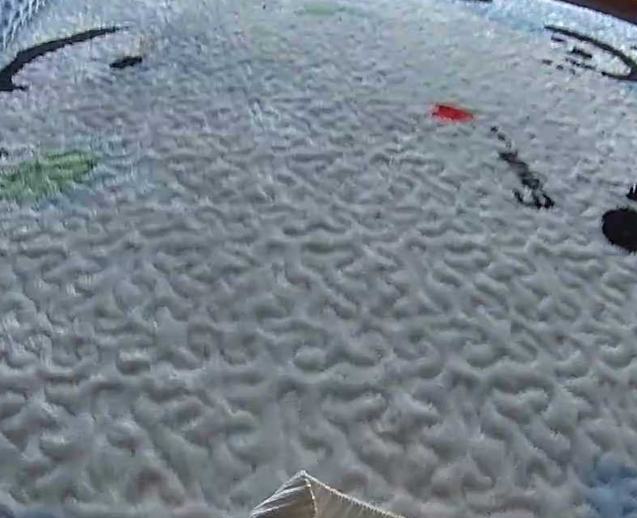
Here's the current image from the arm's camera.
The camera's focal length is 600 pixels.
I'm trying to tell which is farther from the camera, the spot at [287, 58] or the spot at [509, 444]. The spot at [287, 58]
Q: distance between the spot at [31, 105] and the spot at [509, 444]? 14.7 inches
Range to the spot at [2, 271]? 9.4 inches
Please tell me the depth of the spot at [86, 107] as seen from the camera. 14.8 inches
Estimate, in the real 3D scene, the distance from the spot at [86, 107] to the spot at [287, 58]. 6.4 inches
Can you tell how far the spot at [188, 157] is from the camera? 12.6 inches
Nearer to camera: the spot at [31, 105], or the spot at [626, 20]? The spot at [31, 105]
